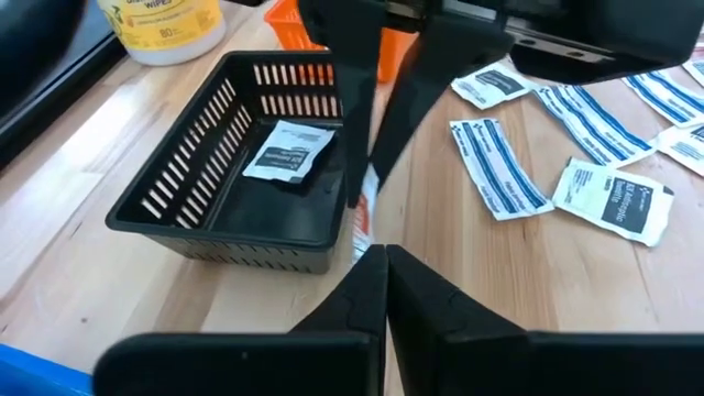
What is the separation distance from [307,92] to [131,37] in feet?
0.710

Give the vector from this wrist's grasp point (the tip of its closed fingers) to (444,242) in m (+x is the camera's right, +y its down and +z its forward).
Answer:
(0.042, 0.005, 0.095)

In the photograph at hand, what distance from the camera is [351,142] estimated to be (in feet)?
0.450

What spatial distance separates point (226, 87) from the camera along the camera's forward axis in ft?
0.817

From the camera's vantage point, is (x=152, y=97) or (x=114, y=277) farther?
(x=152, y=97)

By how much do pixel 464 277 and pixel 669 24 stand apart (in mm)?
131

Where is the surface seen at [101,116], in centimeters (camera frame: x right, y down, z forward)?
(-23.2, -7.8, 32.4)

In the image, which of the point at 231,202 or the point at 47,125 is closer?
the point at 231,202

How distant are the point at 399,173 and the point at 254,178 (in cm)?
10.1

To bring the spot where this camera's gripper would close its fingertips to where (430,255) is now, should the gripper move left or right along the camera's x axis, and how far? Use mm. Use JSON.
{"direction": "right", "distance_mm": 33}

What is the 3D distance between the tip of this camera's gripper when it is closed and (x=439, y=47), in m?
0.075

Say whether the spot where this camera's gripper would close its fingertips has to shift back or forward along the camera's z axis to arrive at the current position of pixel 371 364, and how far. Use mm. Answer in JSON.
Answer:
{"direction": "back", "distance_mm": 74}

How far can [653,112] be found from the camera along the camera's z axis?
0.250m

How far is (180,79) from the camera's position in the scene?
13.72 inches

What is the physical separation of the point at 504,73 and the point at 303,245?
0.243 meters

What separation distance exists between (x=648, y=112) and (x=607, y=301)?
160 millimetres

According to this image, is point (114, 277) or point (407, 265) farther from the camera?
point (114, 277)

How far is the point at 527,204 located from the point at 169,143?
213mm

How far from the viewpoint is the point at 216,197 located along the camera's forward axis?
0.784ft

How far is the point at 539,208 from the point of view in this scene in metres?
0.210

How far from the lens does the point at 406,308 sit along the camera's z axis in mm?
79

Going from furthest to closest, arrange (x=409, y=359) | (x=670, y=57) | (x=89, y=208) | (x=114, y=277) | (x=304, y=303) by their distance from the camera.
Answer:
(x=89, y=208), (x=114, y=277), (x=304, y=303), (x=670, y=57), (x=409, y=359)

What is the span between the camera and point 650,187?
8.26 inches

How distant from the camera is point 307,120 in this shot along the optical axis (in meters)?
0.277

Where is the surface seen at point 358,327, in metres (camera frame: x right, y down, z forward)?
(0.001, 0.021, 0.059)

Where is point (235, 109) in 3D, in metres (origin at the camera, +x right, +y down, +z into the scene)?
(-0.086, -0.067, 0.259)

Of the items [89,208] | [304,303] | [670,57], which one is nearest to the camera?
[670,57]
